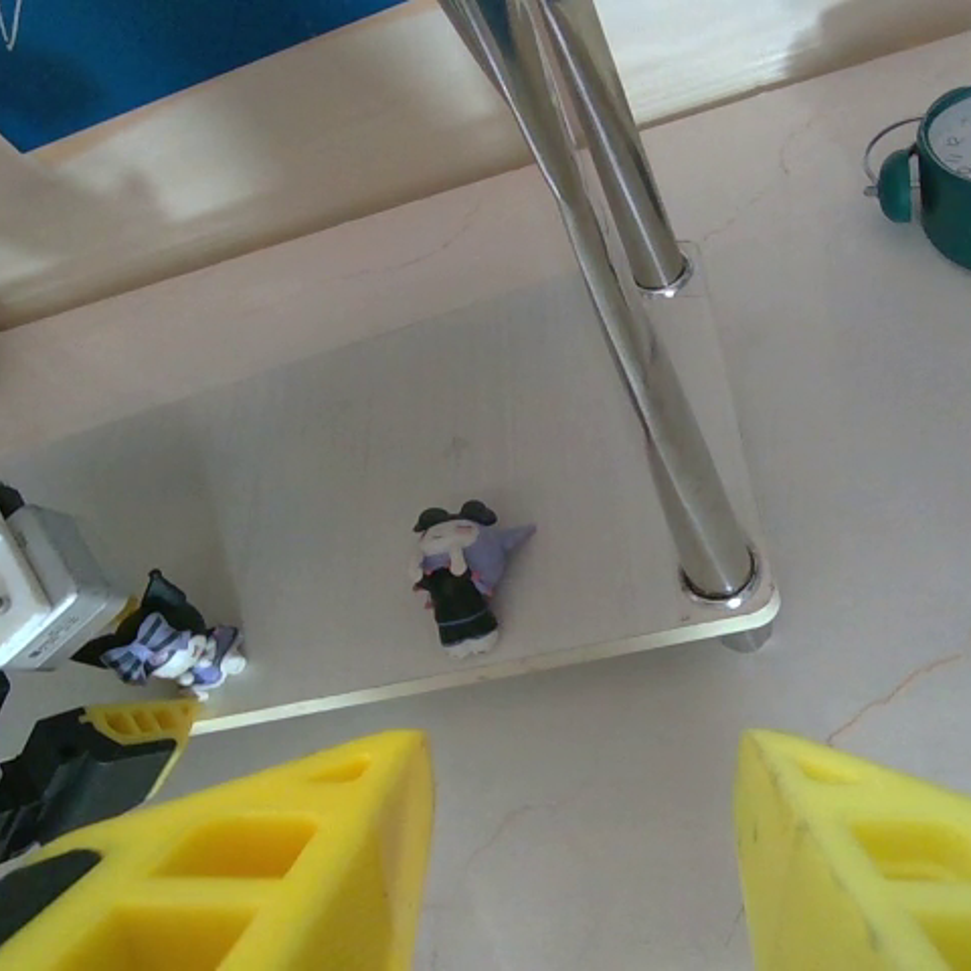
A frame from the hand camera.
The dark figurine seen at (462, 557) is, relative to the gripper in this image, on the left.
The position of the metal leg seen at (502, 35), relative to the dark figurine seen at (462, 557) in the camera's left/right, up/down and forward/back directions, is 3cm to the right, 10cm up and 18cm back.
